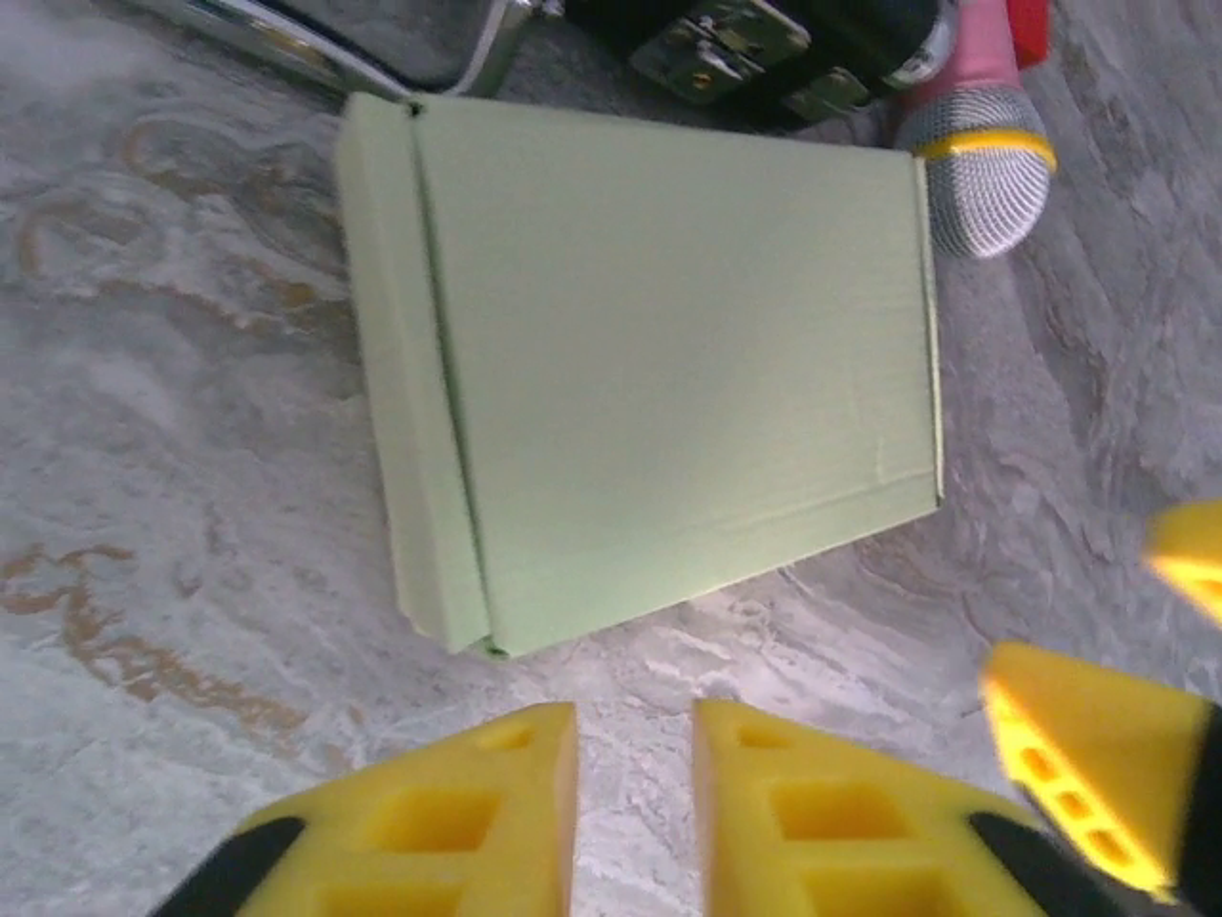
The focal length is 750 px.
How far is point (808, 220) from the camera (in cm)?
17.9
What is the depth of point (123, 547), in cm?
14.2
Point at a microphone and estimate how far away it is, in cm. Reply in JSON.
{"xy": [974, 125], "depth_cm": 23.1}
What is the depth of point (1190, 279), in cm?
43.2
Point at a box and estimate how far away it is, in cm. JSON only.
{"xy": [652, 339], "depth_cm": 15.6}
